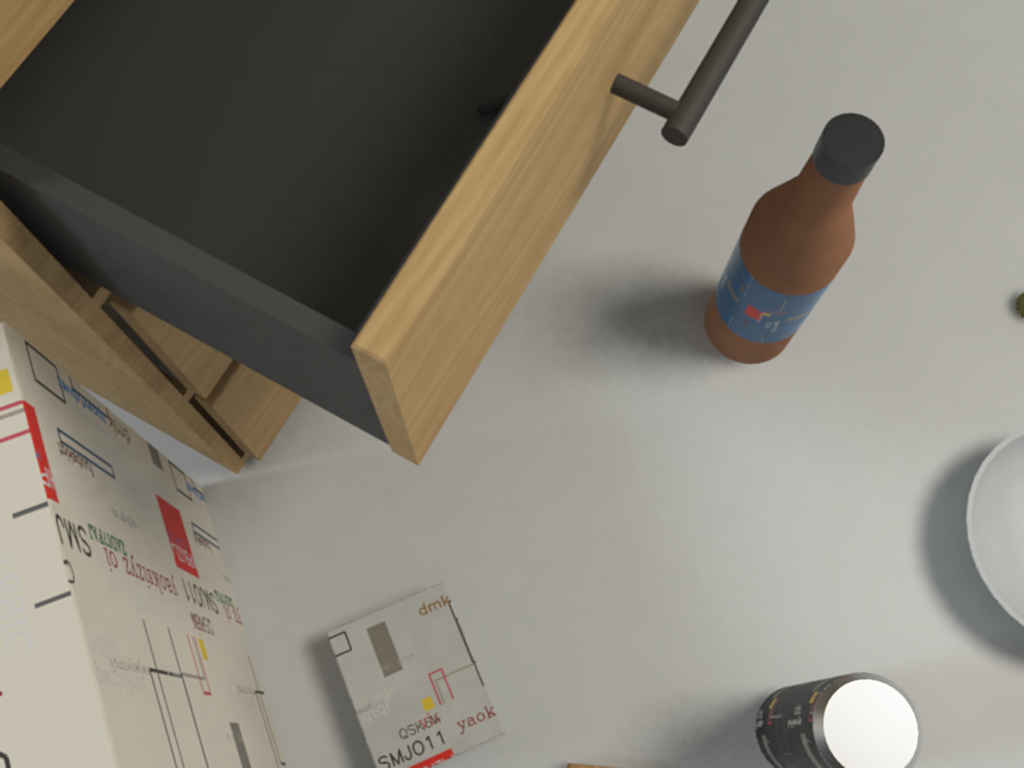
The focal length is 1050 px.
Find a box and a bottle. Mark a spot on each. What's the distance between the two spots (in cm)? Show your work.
Box: at (415, 682), depth: about 61.4 cm
Bottle: at (793, 245), depth: about 56.3 cm
Difference in the image plane: about 32.4 cm
Depth difference = 61.4 - 56.3 = 5.1 cm
Total distance = sqrt(difference in the image plane^2 + depth difference^2) = sqrt(32.4^2 + 5.1^2) = 32.8 cm
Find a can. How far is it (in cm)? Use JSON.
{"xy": [840, 724], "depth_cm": 50.7}
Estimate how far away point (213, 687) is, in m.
0.525
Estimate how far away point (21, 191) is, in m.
0.356
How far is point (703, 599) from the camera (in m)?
0.658
